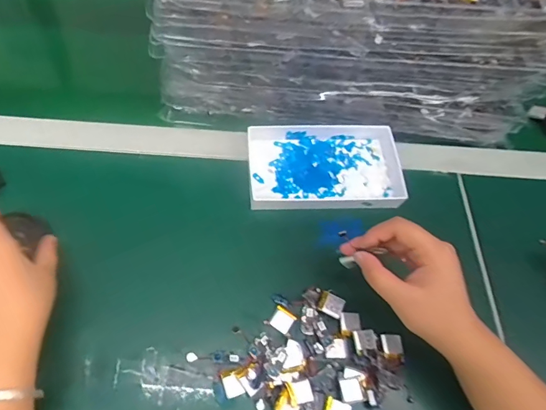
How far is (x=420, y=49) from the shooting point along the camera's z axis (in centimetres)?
45.7

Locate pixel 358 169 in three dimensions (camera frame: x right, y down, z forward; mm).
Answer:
(101, -44, 513)

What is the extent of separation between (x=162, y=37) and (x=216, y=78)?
0.084 meters

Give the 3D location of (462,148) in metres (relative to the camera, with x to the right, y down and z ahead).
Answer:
(0.241, -0.073, 0.563)

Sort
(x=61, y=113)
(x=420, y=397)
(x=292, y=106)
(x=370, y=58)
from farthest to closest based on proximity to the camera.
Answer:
(x=61, y=113) → (x=292, y=106) → (x=370, y=58) → (x=420, y=397)

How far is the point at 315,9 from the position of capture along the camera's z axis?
41.3cm

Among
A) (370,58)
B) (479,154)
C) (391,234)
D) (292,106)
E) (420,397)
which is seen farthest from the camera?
(479,154)

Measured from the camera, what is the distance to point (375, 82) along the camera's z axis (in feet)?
1.642

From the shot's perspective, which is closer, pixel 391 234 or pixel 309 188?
pixel 391 234

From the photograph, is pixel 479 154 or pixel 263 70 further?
pixel 479 154

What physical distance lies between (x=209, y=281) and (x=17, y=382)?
23.2 centimetres

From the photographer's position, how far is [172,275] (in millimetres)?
500

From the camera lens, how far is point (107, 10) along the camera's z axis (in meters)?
0.812

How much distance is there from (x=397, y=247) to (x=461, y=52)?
239 millimetres

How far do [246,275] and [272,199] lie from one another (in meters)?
0.095

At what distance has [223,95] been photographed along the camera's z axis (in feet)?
1.650

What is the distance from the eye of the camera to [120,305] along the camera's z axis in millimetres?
492

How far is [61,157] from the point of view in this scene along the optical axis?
18.22 inches

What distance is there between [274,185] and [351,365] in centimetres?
20.5

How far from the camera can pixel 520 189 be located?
1.916 feet

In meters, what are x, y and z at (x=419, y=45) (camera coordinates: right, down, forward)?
(0.150, -0.167, 0.448)

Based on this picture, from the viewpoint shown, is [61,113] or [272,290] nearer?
[272,290]
